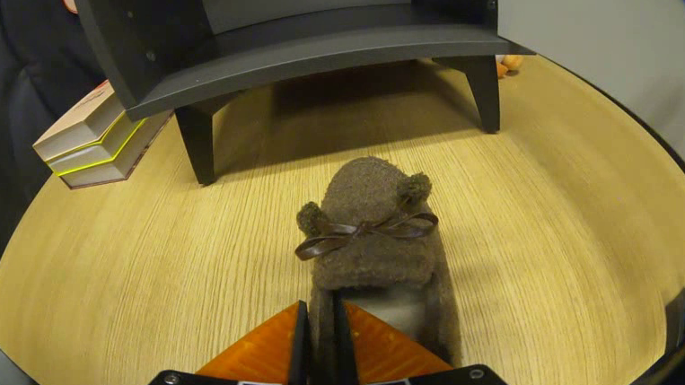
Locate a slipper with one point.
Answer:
(373, 238)

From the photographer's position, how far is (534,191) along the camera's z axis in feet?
0.667

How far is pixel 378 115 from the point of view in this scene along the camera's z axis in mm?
306

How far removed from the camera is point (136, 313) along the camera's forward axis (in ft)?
0.545

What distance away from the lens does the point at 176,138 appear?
1.135ft

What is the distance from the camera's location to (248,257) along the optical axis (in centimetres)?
19.7

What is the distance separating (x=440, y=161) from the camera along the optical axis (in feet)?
0.798

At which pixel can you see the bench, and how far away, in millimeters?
[310,59], 172 millimeters

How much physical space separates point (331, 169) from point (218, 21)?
323 millimetres

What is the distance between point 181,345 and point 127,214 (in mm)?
182

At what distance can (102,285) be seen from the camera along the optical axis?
7.33 inches

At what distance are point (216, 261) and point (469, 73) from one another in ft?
0.911

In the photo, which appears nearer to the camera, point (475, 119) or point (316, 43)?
point (316, 43)

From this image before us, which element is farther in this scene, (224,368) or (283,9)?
(283,9)

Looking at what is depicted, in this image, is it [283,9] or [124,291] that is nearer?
[124,291]

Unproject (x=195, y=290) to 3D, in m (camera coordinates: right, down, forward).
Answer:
(-0.103, 0.081, 0.180)

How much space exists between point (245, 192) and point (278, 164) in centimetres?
4.4

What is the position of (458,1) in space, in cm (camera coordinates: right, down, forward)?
(13.3, -23.6, 23.7)

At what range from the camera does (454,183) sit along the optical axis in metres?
0.224

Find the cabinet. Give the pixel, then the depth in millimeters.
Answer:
[310,23], 270 millimeters
